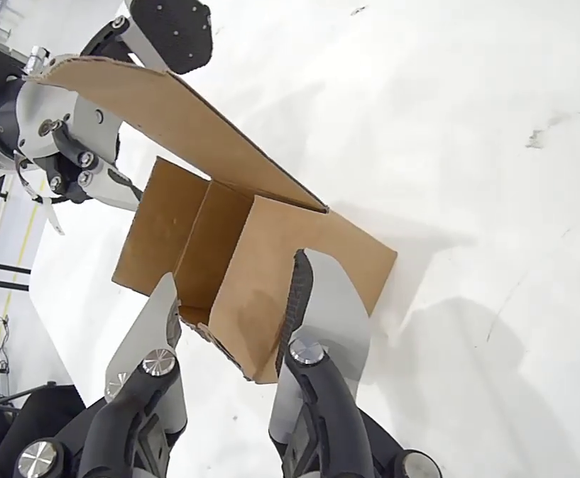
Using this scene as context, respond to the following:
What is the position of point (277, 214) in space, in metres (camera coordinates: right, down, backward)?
(-0.007, -0.010, -0.145)

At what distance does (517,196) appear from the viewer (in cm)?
17.0

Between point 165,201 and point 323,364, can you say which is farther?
point 165,201

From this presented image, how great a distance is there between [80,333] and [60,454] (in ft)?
1.415

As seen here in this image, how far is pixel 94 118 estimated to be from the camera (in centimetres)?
20.2

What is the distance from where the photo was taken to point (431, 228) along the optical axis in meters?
0.189

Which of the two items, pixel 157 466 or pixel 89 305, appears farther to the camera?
pixel 89 305

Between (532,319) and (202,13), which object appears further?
(202,13)

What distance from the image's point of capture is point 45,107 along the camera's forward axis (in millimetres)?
195

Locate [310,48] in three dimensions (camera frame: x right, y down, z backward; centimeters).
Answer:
(1.4, -14.9, -28.1)

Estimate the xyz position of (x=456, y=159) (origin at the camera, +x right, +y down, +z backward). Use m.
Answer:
(0.086, -0.041, -0.192)

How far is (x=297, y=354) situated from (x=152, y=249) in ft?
0.399

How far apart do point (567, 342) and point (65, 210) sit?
650 mm

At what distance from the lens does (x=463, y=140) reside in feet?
0.630

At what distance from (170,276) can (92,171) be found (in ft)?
0.340

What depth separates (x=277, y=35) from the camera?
31.1 cm

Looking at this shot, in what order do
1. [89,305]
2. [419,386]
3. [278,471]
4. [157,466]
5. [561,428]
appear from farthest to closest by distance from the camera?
[89,305] → [278,471] → [419,386] → [561,428] → [157,466]

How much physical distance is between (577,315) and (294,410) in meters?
0.133

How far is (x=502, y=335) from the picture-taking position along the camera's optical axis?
0.157 m

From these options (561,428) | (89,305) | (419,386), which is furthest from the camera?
(89,305)

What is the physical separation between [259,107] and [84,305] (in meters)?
0.344

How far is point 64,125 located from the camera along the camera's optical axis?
0.182 meters

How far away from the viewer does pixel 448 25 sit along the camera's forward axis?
8.46 inches
